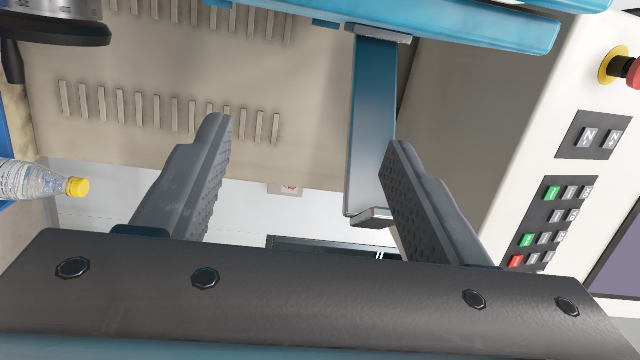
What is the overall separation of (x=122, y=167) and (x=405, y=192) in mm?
1831

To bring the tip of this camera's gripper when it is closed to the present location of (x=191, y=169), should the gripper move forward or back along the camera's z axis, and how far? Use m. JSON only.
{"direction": "back", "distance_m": 0.049}

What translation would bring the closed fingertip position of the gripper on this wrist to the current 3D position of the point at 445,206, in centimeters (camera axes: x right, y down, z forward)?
(4.7, 2.4, -3.8)

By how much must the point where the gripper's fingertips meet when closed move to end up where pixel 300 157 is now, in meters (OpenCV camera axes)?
(-0.042, -0.038, 0.647)

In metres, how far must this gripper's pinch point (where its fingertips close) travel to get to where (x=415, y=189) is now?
0.053

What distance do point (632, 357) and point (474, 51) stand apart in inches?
20.16

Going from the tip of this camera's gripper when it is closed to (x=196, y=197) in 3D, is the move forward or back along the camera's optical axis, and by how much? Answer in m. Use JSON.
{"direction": "back", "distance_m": 0.058}

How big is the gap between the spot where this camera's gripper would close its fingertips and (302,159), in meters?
0.652

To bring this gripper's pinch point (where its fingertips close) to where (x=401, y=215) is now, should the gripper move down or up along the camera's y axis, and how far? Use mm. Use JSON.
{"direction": "down", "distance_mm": 28}

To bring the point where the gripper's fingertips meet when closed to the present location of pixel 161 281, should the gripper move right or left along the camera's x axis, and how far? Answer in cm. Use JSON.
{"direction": "left", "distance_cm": 2.2}

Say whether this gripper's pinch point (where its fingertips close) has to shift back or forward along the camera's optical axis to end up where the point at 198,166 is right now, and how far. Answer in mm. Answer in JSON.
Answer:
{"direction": "back", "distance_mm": 47}

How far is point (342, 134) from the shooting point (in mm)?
783

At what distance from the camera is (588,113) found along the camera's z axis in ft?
1.269

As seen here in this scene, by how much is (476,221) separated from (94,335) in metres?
0.456

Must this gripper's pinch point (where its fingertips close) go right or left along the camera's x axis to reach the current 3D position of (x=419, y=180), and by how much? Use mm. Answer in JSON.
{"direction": "right", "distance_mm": 41}

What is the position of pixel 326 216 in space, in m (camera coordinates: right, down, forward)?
(0.036, 0.203, 1.879)

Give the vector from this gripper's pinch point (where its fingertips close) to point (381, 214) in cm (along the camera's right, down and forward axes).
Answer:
(3.9, 3.5, 4.0)

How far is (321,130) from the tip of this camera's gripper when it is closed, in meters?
0.630

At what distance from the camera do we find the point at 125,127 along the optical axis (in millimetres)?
735

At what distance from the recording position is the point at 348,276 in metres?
0.064
